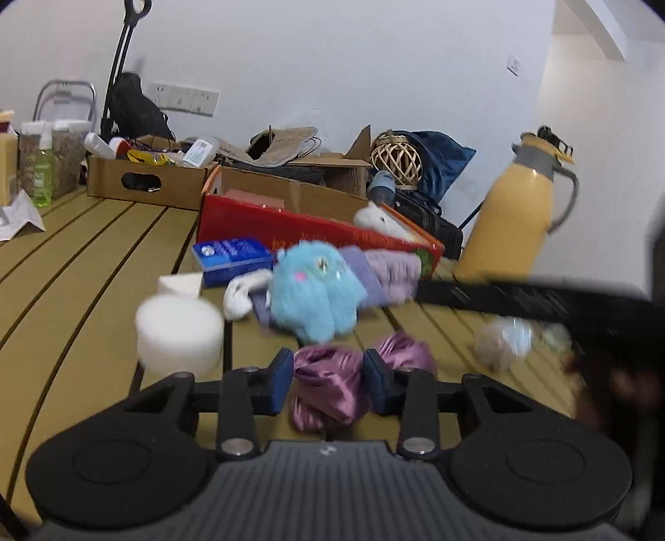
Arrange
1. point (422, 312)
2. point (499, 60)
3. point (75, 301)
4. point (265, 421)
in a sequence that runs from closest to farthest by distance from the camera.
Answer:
1. point (265, 421)
2. point (75, 301)
3. point (422, 312)
4. point (499, 60)

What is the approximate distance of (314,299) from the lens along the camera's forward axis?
24.2 centimetres

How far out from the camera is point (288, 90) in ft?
2.99

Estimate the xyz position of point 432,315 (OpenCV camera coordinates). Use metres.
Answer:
(0.130, 0.045, 0.374)

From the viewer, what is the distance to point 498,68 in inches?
39.83

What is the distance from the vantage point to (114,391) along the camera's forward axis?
0.471ft

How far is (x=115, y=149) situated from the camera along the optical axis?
39.9 cm

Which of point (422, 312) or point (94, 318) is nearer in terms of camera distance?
point (94, 318)

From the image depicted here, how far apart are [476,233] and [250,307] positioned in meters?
0.44

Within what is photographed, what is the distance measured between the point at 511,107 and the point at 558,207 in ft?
2.85

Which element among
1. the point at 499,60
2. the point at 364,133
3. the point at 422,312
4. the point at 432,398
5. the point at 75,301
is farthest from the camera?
the point at 499,60

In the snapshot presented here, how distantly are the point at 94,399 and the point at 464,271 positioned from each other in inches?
22.00

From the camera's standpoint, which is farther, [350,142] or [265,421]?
[350,142]

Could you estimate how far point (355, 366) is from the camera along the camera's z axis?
14.5 cm

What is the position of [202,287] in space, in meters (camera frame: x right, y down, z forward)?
(-0.119, 0.007, 0.274)

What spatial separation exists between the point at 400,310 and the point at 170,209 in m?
0.37

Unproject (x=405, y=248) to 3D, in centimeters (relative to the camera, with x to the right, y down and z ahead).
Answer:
(9.8, -4.0, 39.2)

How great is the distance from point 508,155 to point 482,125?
22.9 centimetres

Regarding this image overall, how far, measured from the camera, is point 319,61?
2.894 feet

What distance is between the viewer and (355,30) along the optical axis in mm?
845

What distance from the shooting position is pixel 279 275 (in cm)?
24.3

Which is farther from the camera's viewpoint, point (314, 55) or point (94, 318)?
point (314, 55)

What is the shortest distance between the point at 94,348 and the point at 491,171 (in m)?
1.52
